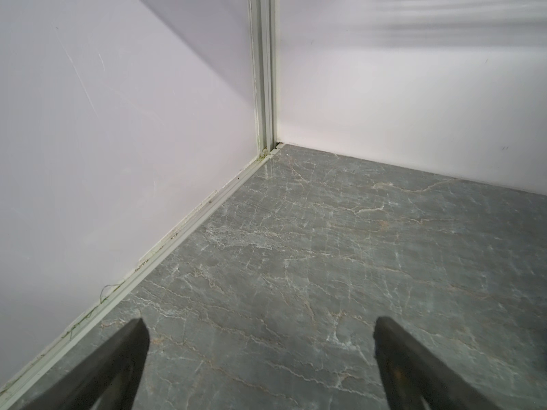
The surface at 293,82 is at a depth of 0.459 metres.
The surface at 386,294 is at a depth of 0.243 metres.
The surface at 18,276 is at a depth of 0.202 metres.
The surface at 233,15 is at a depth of 0.371 metres.
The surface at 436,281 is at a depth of 0.253 metres.
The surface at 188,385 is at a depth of 0.184 metres.
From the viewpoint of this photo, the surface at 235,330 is 0.217 metres away.
